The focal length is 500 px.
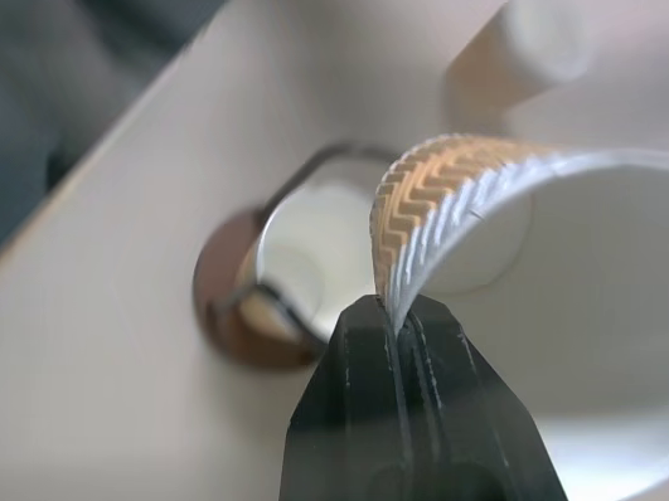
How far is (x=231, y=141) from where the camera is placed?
0.32 meters

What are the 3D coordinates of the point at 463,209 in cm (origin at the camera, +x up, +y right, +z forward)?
(0.7, 2.1, 8.1)

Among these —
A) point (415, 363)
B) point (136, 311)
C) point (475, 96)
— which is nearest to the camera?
point (415, 363)

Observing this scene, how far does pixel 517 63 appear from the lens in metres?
0.33

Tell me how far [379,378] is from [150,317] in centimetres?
24.3

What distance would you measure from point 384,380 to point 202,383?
243 millimetres

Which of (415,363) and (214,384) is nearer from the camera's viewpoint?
(415,363)

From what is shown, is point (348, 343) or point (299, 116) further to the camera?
point (299, 116)

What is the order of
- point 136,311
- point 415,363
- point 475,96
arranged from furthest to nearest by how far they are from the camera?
point 475,96, point 136,311, point 415,363

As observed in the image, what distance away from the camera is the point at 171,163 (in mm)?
300

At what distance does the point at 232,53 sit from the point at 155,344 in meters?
0.19

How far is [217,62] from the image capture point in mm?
325

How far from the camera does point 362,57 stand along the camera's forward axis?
1.228 ft

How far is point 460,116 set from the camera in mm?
401

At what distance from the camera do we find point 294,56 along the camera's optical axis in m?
0.35

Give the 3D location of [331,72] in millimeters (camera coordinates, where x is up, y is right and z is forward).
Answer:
(128, -2, 360)

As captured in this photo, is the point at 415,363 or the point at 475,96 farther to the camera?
the point at 475,96

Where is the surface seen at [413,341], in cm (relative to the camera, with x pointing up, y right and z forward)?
(-1.3, 1.2, 7.3)

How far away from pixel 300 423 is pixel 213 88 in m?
0.29

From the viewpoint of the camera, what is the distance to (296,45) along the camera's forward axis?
353 millimetres

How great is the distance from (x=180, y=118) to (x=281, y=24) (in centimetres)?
10.7

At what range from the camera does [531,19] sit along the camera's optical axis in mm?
332

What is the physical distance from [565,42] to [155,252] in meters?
0.30
